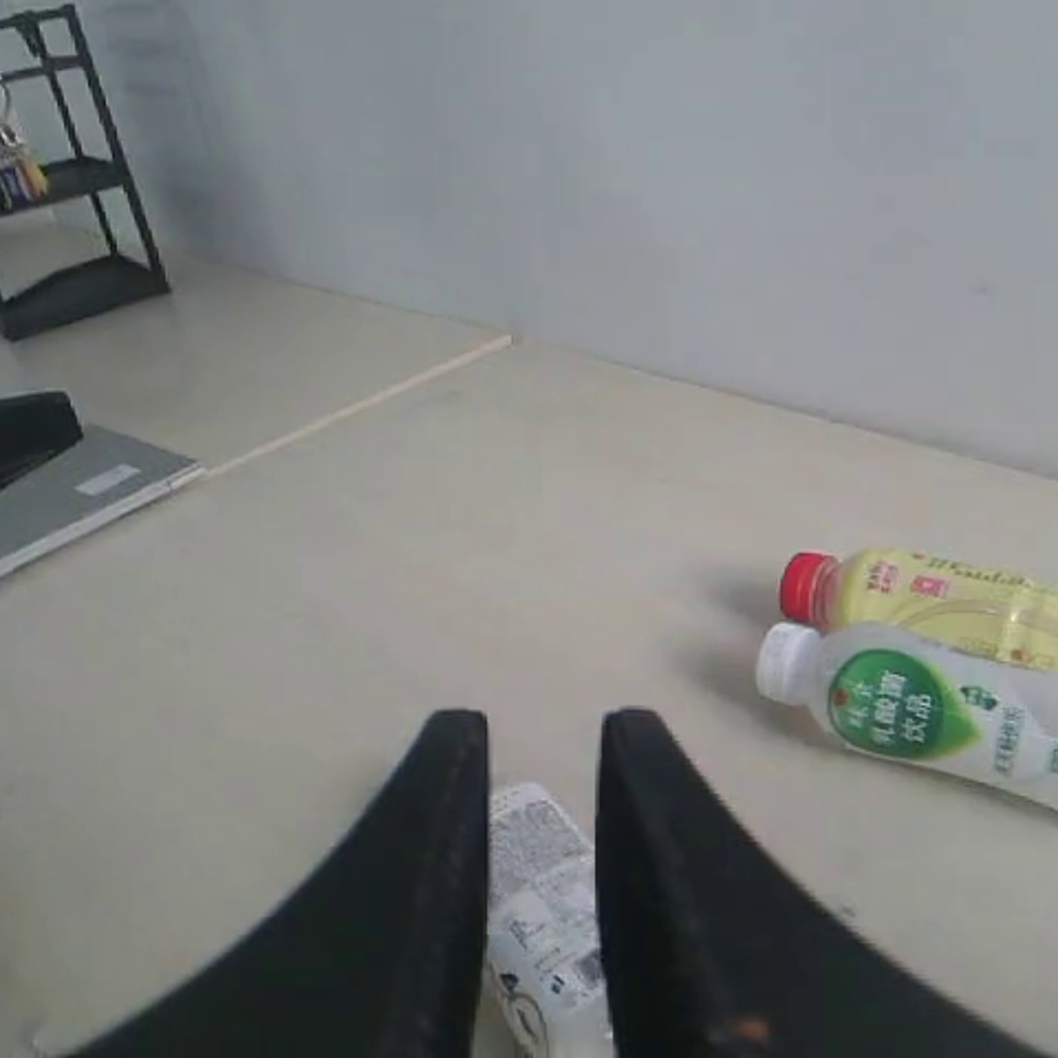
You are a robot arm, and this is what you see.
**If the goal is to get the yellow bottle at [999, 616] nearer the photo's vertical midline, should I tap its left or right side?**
right

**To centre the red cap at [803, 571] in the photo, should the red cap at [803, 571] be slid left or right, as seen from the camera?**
left

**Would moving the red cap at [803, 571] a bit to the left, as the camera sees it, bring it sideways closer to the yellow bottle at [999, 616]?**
no

